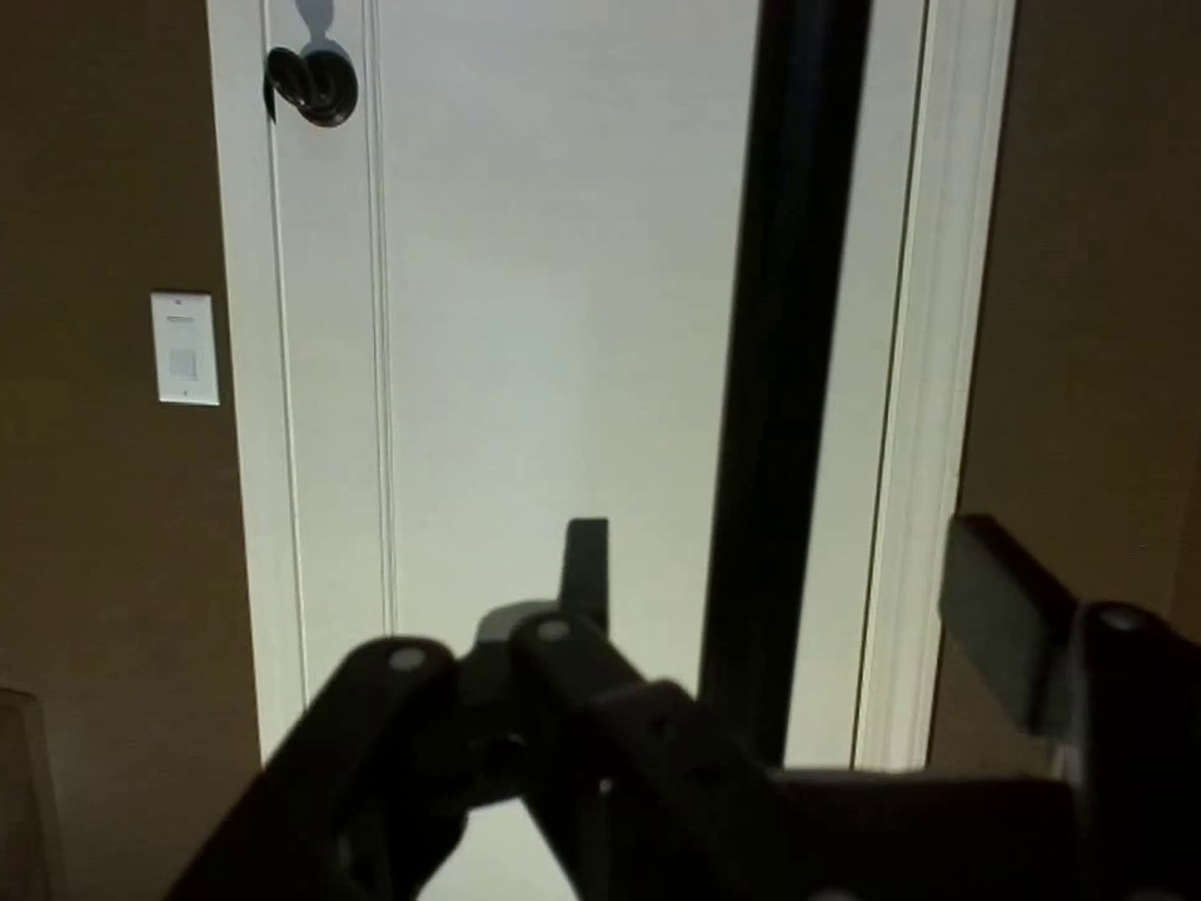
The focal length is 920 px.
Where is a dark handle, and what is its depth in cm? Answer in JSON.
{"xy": [310, 85], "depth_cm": 84.5}
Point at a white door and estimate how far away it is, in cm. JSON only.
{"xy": [558, 314], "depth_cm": 84.9}
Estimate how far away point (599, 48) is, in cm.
78.5
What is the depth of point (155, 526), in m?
1.034
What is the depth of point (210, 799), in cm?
110.1
